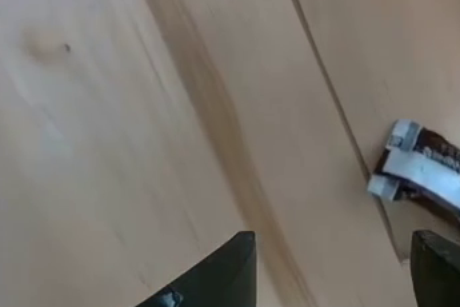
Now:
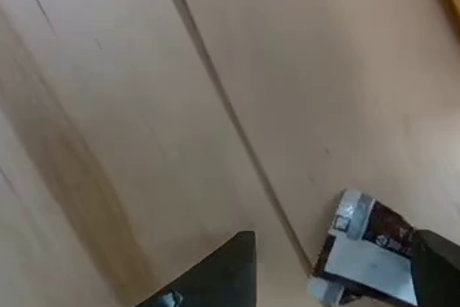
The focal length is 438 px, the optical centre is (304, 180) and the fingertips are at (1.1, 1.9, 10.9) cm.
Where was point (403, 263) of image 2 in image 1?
[444, 170]
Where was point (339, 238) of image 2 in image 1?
[393, 151]
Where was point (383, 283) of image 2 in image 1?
[429, 182]
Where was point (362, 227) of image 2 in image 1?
[412, 143]
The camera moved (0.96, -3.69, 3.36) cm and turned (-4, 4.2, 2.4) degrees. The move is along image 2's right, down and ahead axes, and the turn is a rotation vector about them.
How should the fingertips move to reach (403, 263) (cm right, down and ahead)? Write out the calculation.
Match in image 1: (444, 170)
Lens distortion: small
Corrected for the turn = (444, 170) rotated by (4, -4.2, -2.4) degrees = (409, 135)
Parallax in y = 135 − 263 = -128 px
Pixels from centre = 135 − 180 = -45 px
Depth = (focal length × move down − pixels from centre × move ahead) ÷ parallax = (438 × (-3.69) − (-45) × 3.36) ÷ (-128) = (-1616.22 − (-151.2)) ÷ (-128) = -1465.02 ÷ (-128) = 11.4 cm
Right of the camera = (x − centre x) × depth ÷ focal length = (403 − 304) × 11.4 ÷ 438 = 2.6 cm
Down from the camera = (y − centre y) × depth ÷ focal length = (263 − 180) × 11.4 ÷ 438 = 2.2 cm
Offset = (right, down, depth) − fingertips = (2.6, 2.2, 11.4) − (1.1, 1.9, 10.9) = (1.5, 0.3, 0.5) cm
Between the fingers? yes
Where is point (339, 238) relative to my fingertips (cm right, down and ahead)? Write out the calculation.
Match in image 1: (393, 151)
Lens distortion: small
Corrected for the turn = (393, 151) rotated by (4, -4.2, -2.4) degrees = (359, 118)
Parallax in y = 118 − 238 = -120 px
Pixels from centre = 118 − 180 = -62 px
Depth = (focal length × move down − pixels from centre × move ahead) ÷ parallax = (438 × (-3.69) − (-62) × 3.36) ÷ (-120) = (-1616.22 − (-208.32)) ÷ (-120) = -1407.9 ÷ (-120) = 11.7 cm
Right of the camera = (x − centre x) × depth ÷ focal length = (339 − 304) × 11.7 ÷ 438 = 0.9 cm
Down from the camera = (y − centre y) × depth ÷ focal length = (238 − 180) × 11.7 ÷ 438 = 1.5 cm
Offset = (right, down, depth) − fingertips = (0.9, 1.5, 11.7) − (1.1, 1.9, 10.9) = (-0.2, -0.4, 0.8) cm
Between the fingers? maybe
